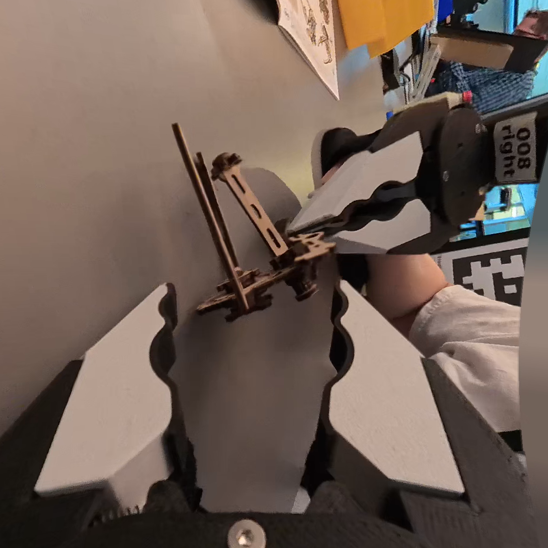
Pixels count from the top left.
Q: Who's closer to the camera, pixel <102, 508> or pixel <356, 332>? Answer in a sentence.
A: Pixel <102, 508> is closer.
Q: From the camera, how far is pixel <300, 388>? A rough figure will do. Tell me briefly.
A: 27 cm.
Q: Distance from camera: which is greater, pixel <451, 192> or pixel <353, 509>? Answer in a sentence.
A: That would be pixel <451, 192>.
